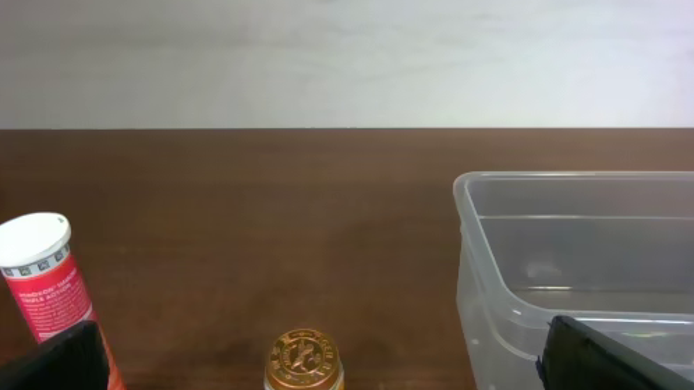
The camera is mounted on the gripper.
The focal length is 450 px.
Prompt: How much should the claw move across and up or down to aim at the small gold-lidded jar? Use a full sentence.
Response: Pointing the fingers straight at the small gold-lidded jar calls for a shift of 0.012 m left and 0.120 m down.

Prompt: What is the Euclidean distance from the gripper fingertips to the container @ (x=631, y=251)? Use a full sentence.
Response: The straight-line distance between the gripper tips and the container @ (x=631, y=251) is 0.306 m.

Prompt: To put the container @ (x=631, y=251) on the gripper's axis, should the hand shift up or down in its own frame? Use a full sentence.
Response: For pointing at the container @ (x=631, y=251), the required vertical shift in the end effector's frame is down.

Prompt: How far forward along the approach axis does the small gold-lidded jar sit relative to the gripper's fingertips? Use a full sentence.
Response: Along the tool axis, the small gold-lidded jar sits beyond the tool tip by 0.099 m.

